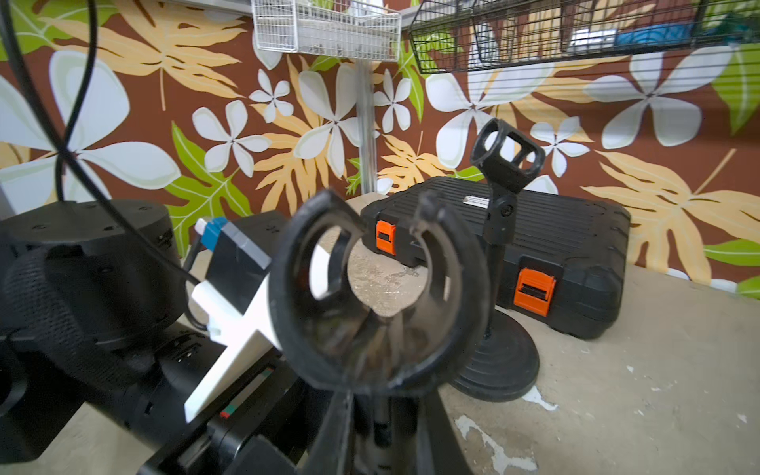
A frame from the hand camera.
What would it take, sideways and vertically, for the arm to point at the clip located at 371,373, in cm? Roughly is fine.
Left 0cm, up 4cm
